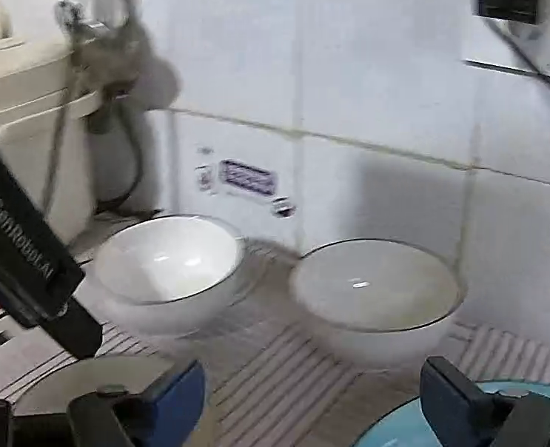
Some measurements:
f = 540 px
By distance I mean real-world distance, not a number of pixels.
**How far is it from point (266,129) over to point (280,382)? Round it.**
Straight line: 0.22 meters.

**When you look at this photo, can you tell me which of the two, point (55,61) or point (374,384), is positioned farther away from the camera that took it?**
The more distant is point (55,61).

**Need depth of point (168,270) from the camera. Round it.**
It's about 0.46 meters away.

